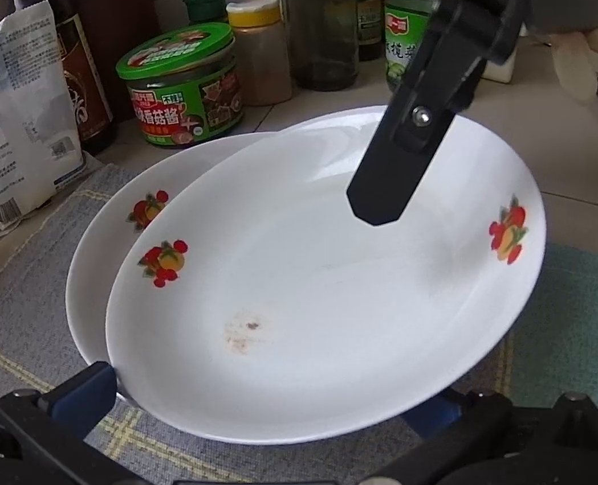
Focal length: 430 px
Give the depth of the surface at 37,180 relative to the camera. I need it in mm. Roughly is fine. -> 282 millimetres, roughly.
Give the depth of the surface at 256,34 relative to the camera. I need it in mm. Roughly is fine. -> 342 millimetres, roughly.
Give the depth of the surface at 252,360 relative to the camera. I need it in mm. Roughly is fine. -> 146 millimetres, roughly.
